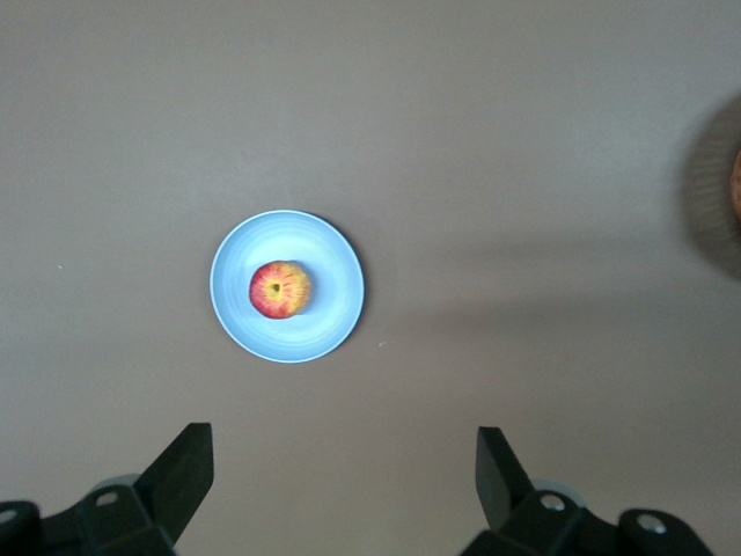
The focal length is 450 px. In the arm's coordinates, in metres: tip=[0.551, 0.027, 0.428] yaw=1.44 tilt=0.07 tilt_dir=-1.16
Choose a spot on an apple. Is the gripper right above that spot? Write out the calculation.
Apple: pixel (279, 290)
Where the gripper would land: (385, 289)
Error right in the image ≈ -0.125 m
Error up in the image ≈ 0.010 m
Image right, in the arm's axes = (cos(yaw), sin(yaw)) = (cos(1.44), sin(1.44)) = (0.130, 0.991)
Image up, in the arm's axes = (-sin(yaw), cos(yaw)) = (-0.991, 0.130)
Move = error right × image right + error up × image up = -0.125 × (0.130, 0.991) + 0.010 × (-0.991, 0.130) = (-0.026, -0.123) m
New position = tip + move = (0.551, 0.027) + (-0.026, -0.123) = (0.525, -0.096) m
Length of the move = √((-0.026)² + (-0.123)²) = 0.126 m
Lined up (within 0.02 m)? 0.126 ≥ 0.02, so no
